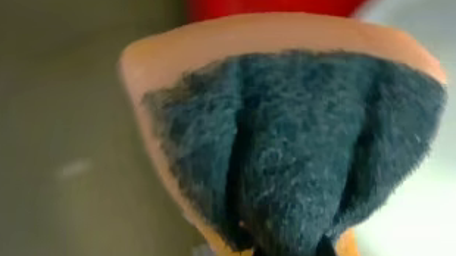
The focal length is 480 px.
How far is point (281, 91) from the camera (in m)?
0.091
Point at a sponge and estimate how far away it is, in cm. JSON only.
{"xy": [293, 128], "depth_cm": 9.0}
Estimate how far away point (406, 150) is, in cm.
10.0
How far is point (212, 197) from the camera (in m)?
0.087
